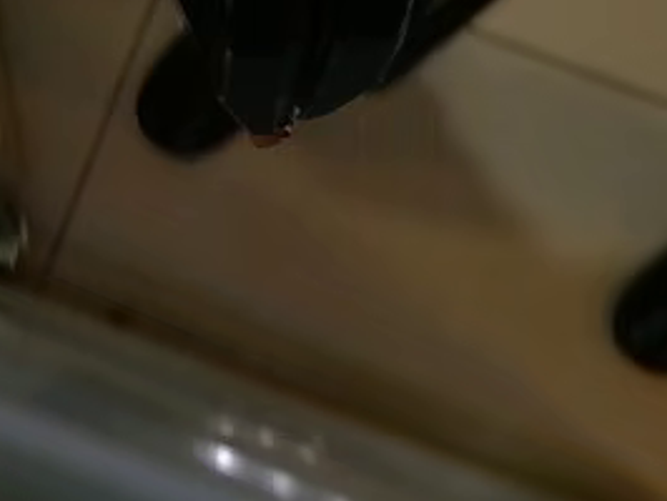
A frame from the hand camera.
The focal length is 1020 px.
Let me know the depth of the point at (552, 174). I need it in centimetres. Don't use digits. Sixty-eight centimetres
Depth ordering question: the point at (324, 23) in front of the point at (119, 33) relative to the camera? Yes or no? Yes
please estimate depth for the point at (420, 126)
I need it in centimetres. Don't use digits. Sixty-seven centimetres
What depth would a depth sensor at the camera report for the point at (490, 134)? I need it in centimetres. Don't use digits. Sixty-seven centimetres
